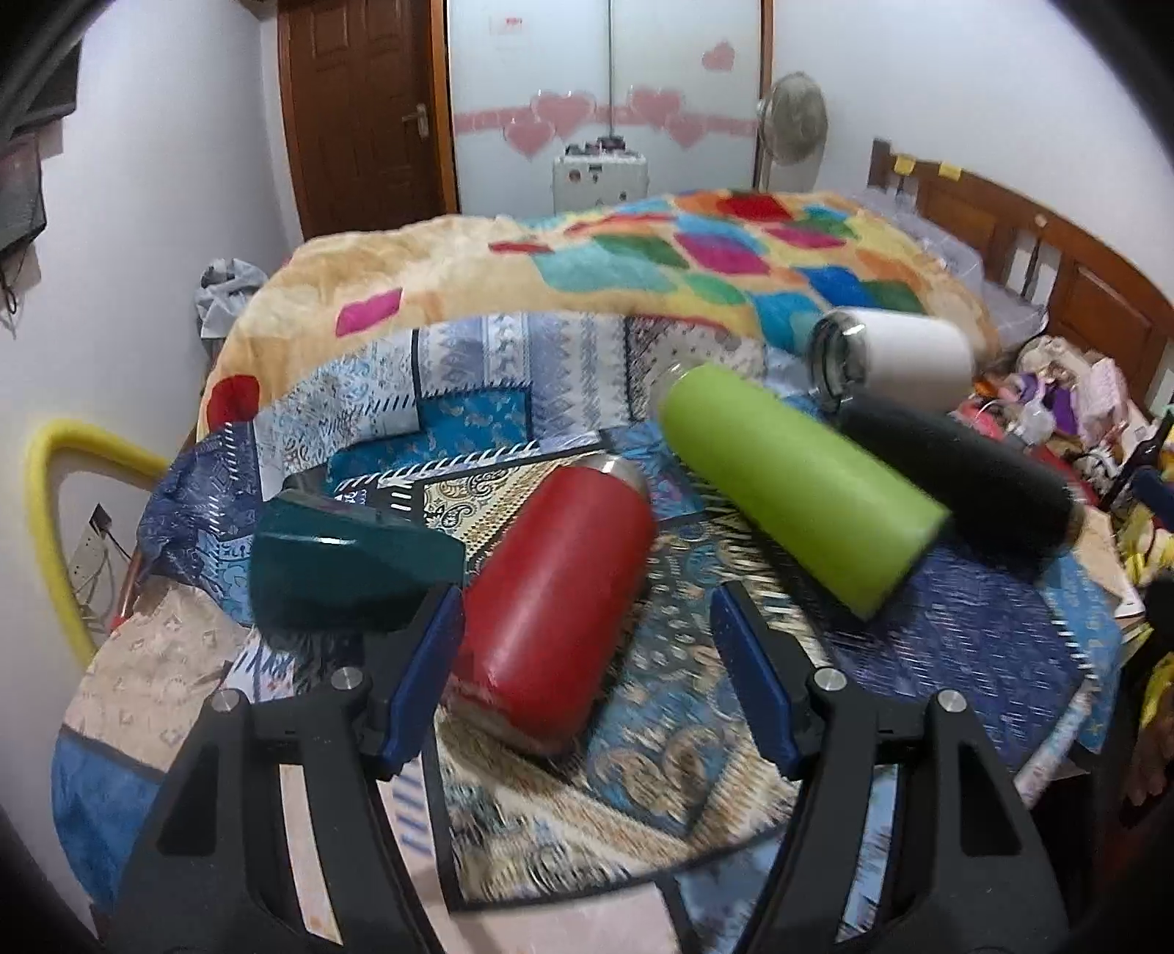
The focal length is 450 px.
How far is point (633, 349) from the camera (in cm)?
49.1
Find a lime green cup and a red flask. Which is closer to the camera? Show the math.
Lime green cup: pixel (837, 508), depth ≈ 17.4 cm
Red flask: pixel (548, 604), depth ≈ 14.2 cm
Compare the depths: 14.2 < 17.4
Closer: red flask
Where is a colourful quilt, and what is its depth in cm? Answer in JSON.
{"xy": [743, 263], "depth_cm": 67.8}
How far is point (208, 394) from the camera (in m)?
0.447
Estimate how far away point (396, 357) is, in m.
0.423
